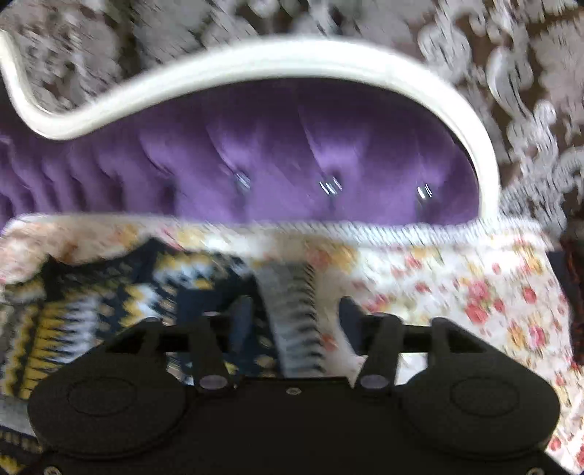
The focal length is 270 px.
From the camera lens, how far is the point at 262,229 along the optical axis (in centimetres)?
28.5

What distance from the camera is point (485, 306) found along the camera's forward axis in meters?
0.204

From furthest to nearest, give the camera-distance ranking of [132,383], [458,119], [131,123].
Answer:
[131,123], [458,119], [132,383]

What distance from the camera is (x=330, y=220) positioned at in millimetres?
285

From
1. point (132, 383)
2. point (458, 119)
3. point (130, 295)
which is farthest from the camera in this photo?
point (458, 119)

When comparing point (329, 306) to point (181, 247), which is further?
point (181, 247)

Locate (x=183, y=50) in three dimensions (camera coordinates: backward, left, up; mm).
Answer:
(-247, 134, 227)

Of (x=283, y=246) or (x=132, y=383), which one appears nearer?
(x=132, y=383)

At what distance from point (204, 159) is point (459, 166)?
0.909 ft

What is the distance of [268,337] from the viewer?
0.602ft

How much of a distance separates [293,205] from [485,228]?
0.236 m

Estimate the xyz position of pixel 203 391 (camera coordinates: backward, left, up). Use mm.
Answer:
(-53, 21, -34)

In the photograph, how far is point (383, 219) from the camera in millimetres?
279

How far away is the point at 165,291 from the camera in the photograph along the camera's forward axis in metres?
0.212

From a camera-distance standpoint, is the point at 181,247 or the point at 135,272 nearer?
the point at 135,272

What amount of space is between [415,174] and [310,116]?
12.0 cm

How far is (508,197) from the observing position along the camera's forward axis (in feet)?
0.964

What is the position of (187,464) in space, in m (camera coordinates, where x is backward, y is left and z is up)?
(-0.033, 0.019, -0.039)

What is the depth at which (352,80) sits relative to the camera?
232mm

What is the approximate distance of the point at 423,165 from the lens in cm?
25.2

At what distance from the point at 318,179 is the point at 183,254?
0.510 ft

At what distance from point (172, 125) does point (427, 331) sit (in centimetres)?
30.2

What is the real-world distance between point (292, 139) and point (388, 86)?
0.371ft
